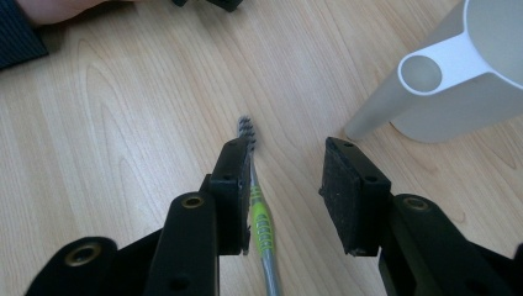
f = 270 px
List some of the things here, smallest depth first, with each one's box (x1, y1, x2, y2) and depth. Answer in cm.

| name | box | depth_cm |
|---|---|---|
| white plastic cup | [345, 0, 523, 143] | 12.5 |
| green and gray toothbrush | [238, 116, 280, 296] | 19.2 |

